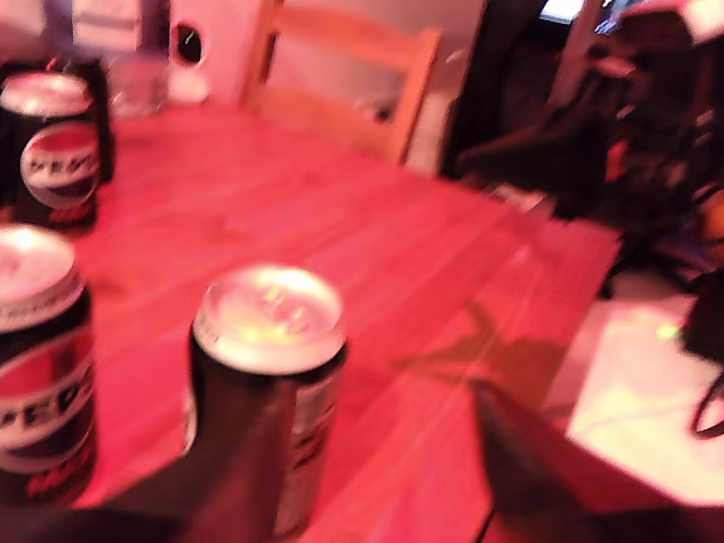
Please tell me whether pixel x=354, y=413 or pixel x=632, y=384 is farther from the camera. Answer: pixel x=632, y=384
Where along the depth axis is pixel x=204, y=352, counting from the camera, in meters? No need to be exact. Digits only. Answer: 0.21
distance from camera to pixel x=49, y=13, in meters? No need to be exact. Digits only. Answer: 0.69
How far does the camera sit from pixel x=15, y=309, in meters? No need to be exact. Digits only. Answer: 0.20
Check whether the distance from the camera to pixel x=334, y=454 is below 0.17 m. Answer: Nope.
